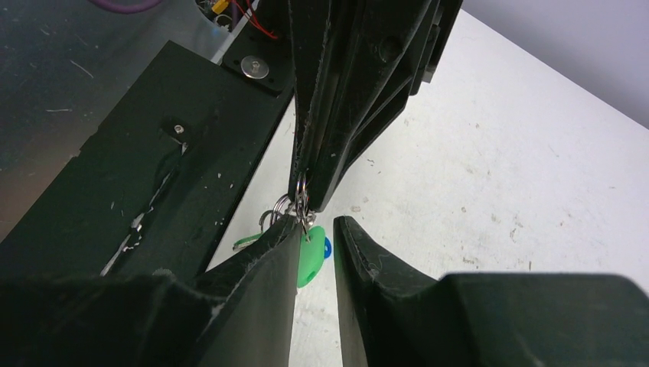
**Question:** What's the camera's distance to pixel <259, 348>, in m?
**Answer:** Depth: 0.072 meters.

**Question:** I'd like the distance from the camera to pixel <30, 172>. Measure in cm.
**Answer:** Somewhere near 25.6 centimeters.

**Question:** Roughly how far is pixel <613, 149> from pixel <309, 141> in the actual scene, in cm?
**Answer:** Straight line: 65.8 centimeters.

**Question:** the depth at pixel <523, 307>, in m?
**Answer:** 0.032 meters, roughly.

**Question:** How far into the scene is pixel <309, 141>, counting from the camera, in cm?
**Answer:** 14.5 centimeters, roughly.

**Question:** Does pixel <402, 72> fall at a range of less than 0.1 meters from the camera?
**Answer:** no

